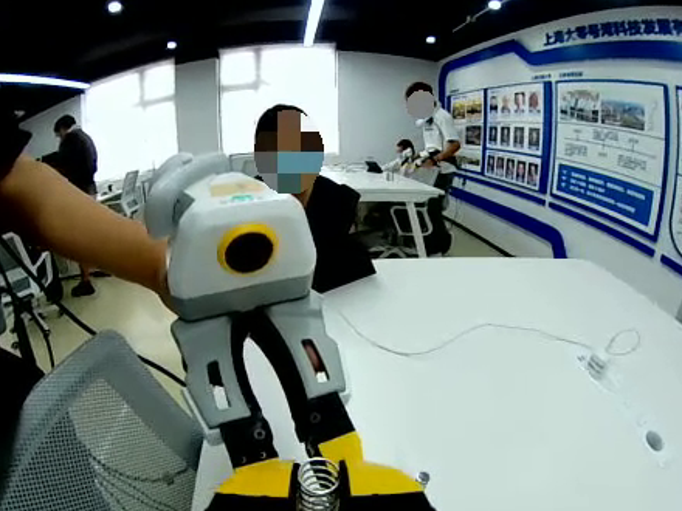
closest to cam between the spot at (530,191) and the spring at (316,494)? The spring at (316,494) is nearer.
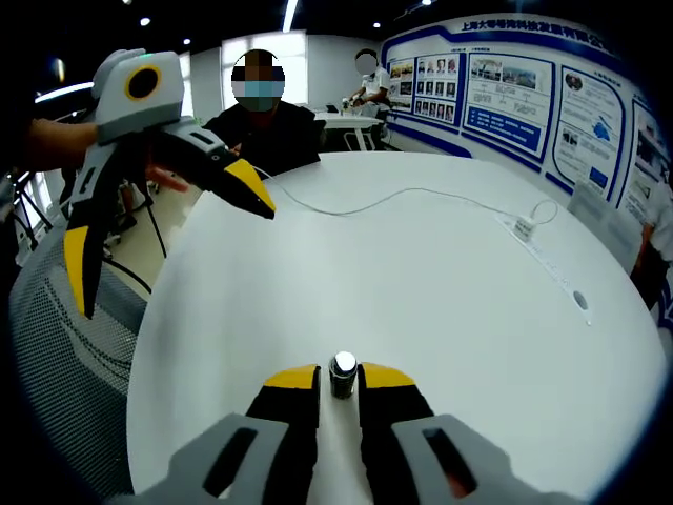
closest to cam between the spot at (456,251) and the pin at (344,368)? The pin at (344,368) is nearer.
